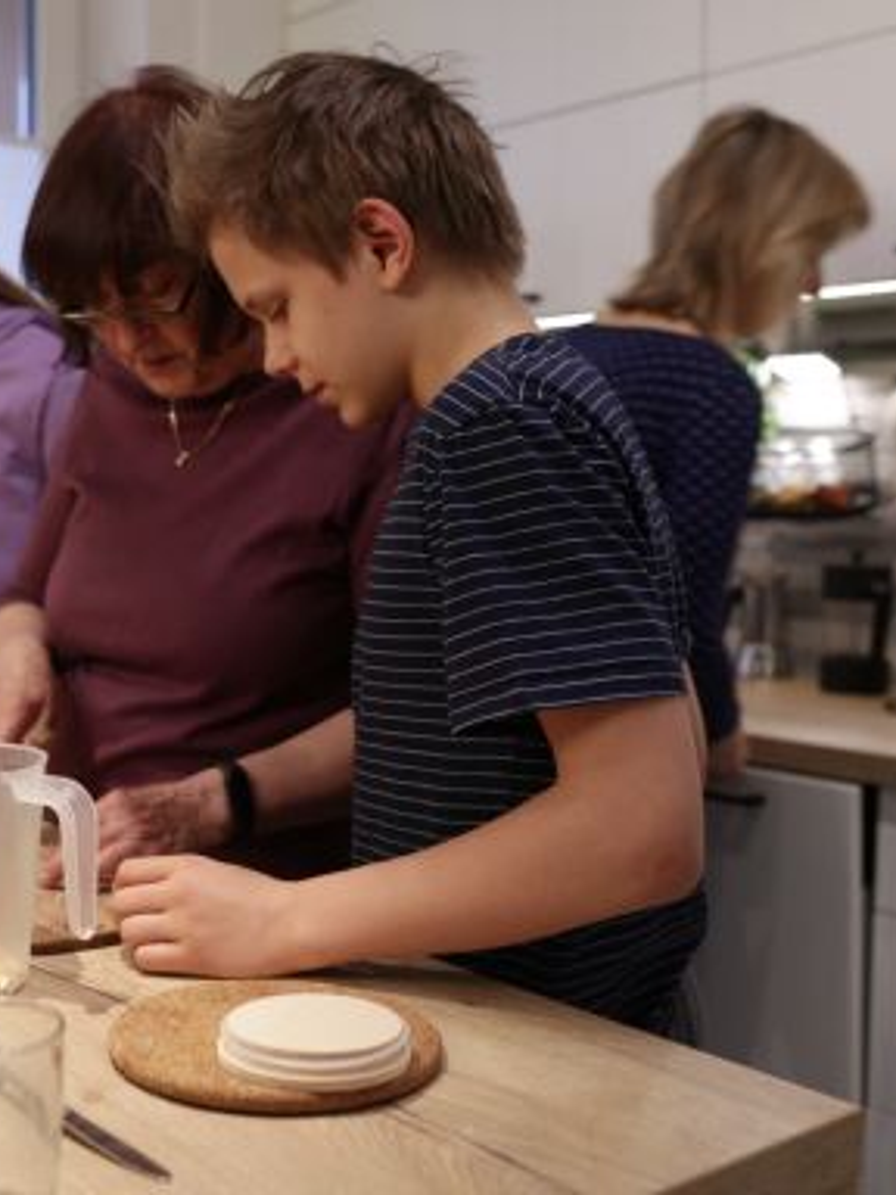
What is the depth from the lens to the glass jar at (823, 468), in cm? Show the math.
Edge pixels: (753, 475), (879, 475)
Actual span parallel to the image plane ≈ 20.4 cm
Span in the image = 879 − 753 = 126 px
Focal length ≈ 1630 px
Distance from the camera = focal length × actual span / span in the image = 1630 × 20.4 / 126 = 263.9 cm
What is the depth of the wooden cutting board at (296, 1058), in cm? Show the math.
Edge pixels: (107, 1049), (445, 1049)
Actual span parallel to the image plane ≈ 16.3 cm
Span in the image = 445 − 107 = 338 px
Distance from the camera = focal length × actual span / span in the image = 1630 × 16.3 / 338 = 78.6 cm
